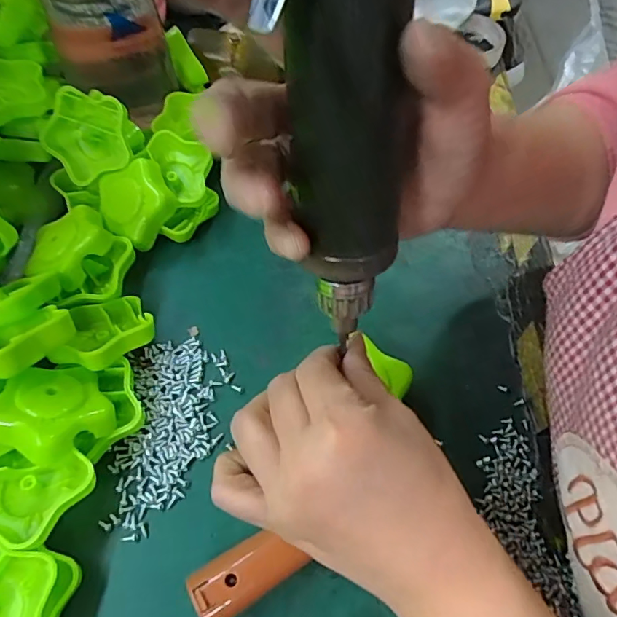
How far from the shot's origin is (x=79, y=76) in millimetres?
456

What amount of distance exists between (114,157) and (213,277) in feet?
0.395

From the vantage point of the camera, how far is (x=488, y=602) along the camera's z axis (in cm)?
17.9

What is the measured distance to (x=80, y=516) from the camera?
28.5 centimetres

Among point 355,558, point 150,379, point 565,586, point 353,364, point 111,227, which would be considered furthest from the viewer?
point 111,227

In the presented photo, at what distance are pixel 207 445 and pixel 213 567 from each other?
0.243 ft

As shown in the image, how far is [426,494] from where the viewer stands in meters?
0.189

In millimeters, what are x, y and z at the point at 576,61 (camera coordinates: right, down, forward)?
(407, -375, 751)

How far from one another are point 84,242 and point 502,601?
0.315 meters

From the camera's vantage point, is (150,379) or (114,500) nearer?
(114,500)

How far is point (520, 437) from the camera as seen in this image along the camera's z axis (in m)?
0.320

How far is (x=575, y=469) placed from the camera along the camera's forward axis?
222 mm

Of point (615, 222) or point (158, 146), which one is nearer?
point (615, 222)

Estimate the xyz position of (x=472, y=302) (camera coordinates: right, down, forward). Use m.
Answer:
(0.125, -0.004, 0.377)

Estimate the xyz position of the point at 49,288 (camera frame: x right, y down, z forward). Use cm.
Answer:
(-17.3, -1.3, 32.9)

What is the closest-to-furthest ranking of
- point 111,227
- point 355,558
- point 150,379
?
point 355,558, point 150,379, point 111,227

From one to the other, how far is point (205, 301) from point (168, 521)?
15.0 centimetres

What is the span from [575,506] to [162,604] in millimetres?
218

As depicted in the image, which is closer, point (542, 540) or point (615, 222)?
point (615, 222)

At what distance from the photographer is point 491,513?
29.6 centimetres

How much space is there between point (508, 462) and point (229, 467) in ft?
0.624

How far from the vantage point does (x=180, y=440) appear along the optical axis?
31.1cm

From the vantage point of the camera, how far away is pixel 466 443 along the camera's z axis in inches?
12.48
